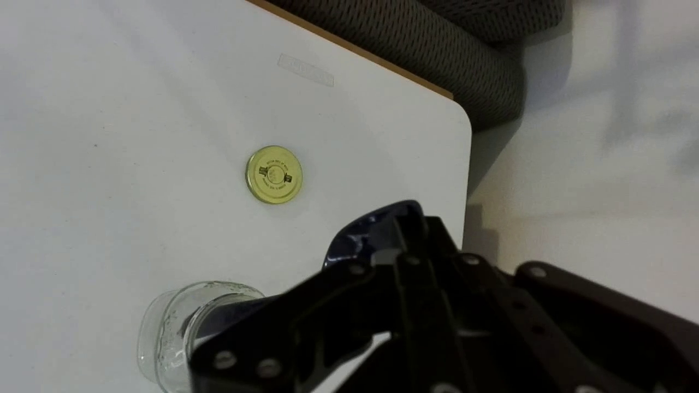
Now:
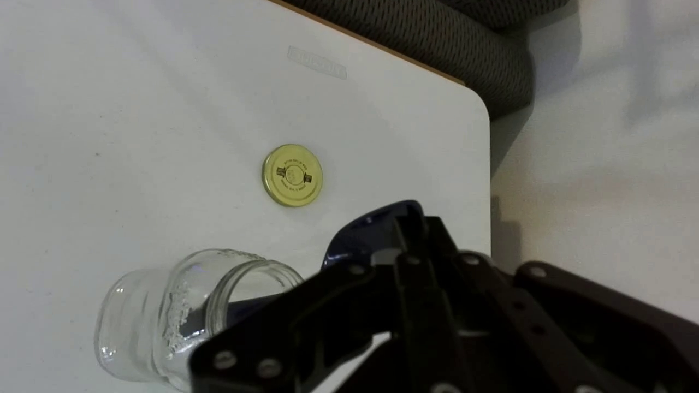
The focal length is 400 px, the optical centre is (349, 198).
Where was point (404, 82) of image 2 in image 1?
[390, 92]
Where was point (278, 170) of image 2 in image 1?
[261, 169]
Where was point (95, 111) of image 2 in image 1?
[94, 106]
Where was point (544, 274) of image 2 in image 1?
on the gripper
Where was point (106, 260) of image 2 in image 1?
[95, 242]
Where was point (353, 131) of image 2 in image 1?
[336, 136]
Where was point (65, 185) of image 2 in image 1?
[62, 173]
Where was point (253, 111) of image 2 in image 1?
[241, 113]
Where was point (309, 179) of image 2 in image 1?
[289, 179]
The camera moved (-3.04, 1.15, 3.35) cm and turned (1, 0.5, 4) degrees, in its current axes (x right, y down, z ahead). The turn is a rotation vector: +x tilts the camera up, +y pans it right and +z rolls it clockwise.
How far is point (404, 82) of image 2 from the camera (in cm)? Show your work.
Match in image 1: (390, 92)
Lens distortion: small
Corrected for the turn = (390, 92) rotated by (-1, -0.5, -4) degrees = (379, 97)
Parallax in x = 379 - 404 = -25 px
Pixels from centre = 379 - 349 = 30 px
Depth = (focal length × move right - pixels from centre × move ahead) / parallax = (400 × (-3.04) - 30 × 3.35) / (-25) = (-1216 - 100.5) / (-25) = -1316.5 / (-25) = 52.7 cm
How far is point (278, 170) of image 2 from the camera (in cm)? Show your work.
Match in image 1: (261, 169)
Lens distortion: small
Corrected for the turn = (261, 169) rotated by (-1, -0.5, -4) degrees = (256, 182)
Parallax in x = 256 - 278 = -22 px
Pixels from centre = 256 - 349 = -93 px
Depth = (focal length × move right - pixels from centre × move ahead) / parallax = (400 × (-3.04) - (-93) × 3.35) / (-22) = (-1216 - (-311.55)) / (-22) = -904.45 / (-22) = 41.1 cm
